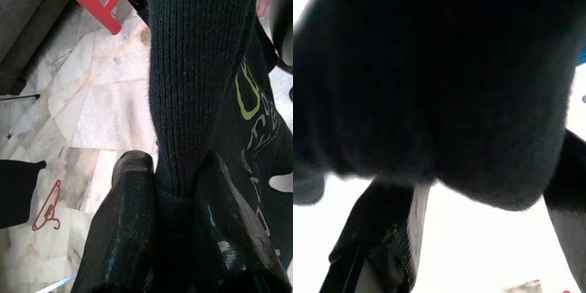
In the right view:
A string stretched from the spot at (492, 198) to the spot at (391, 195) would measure 1 inch.
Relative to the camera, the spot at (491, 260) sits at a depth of 34 inches.
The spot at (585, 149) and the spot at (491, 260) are 35 inches apart.
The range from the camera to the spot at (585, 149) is 3 inches.
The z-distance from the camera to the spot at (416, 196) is 3 inches.
